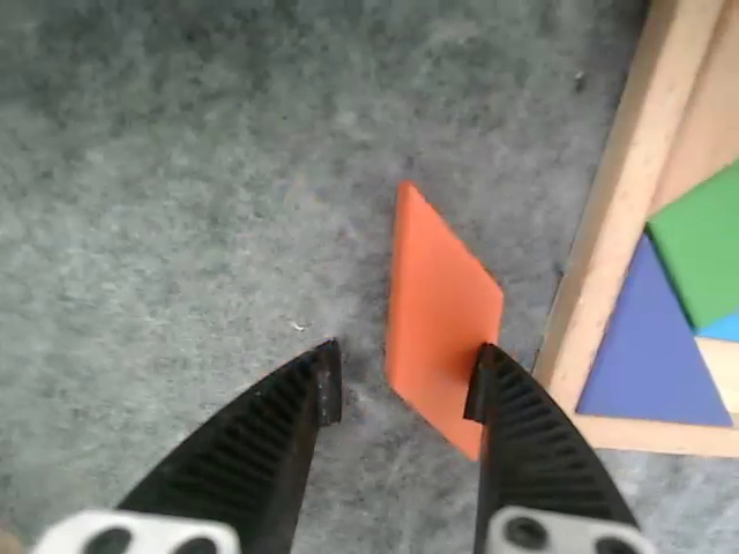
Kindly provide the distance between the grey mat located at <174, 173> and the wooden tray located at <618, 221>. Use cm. 9.7 cm
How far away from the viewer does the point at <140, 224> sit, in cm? 11.0 cm
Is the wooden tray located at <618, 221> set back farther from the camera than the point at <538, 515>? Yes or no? yes
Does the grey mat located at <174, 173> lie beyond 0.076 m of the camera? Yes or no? yes
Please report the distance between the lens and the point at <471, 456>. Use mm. 143 mm
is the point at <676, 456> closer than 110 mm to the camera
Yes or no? no
